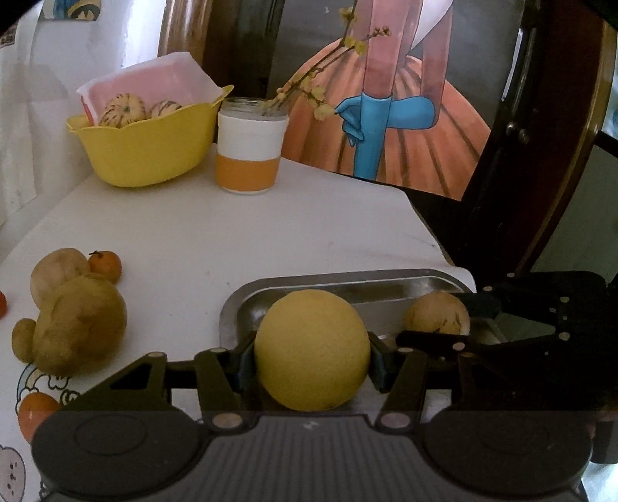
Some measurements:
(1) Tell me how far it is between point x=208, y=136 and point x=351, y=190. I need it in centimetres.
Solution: Roughly 20.6 cm
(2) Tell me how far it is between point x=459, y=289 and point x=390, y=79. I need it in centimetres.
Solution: Roughly 54.6 cm
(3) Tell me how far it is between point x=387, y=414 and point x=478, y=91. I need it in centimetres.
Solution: Roughly 80.0 cm
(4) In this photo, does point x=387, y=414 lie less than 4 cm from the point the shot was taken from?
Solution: Nope
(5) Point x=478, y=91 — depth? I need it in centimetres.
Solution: Roughly 54.1 cm
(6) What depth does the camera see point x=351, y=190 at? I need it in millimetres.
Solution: Roughly 392 mm
